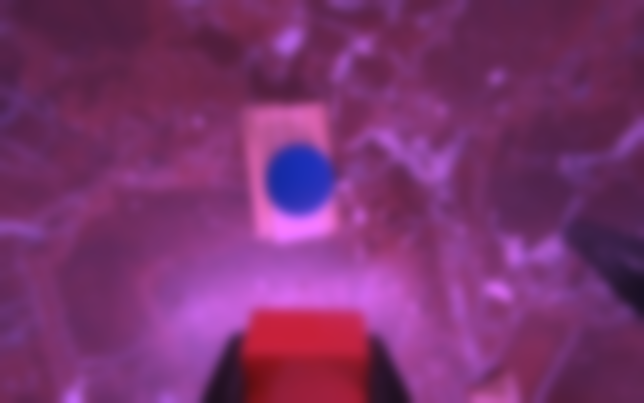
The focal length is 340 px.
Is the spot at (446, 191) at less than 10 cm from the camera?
no
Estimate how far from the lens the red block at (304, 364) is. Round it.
9 cm
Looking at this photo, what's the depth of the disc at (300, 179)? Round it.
15 cm
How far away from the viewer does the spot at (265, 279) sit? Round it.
25 cm
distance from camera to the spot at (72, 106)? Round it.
20 cm
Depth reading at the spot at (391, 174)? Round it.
25 cm
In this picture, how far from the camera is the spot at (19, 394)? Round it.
23 cm
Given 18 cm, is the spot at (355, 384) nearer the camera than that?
yes
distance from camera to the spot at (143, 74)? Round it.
21 cm
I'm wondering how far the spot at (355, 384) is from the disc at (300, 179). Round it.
8 cm
